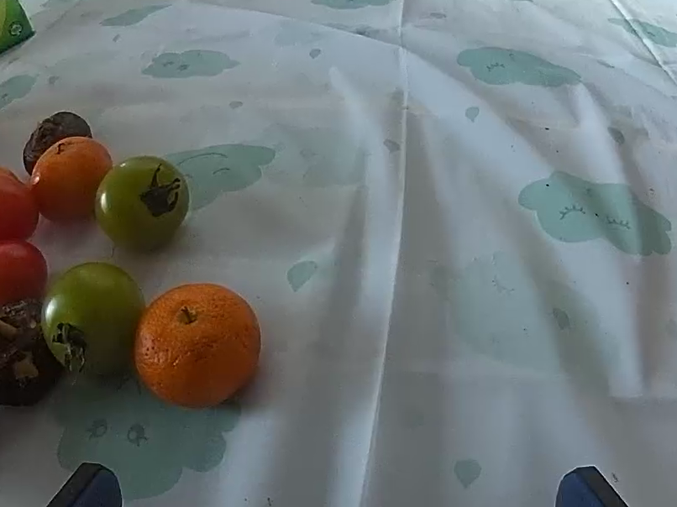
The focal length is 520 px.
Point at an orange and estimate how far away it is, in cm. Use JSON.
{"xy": [196, 342], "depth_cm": 14.0}
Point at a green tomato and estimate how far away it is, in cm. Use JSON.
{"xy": [145, 194], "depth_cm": 17.6}
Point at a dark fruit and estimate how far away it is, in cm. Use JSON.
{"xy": [9, 364], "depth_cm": 14.9}
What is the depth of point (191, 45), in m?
0.31
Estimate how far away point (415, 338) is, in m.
0.17
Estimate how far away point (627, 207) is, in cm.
19.0
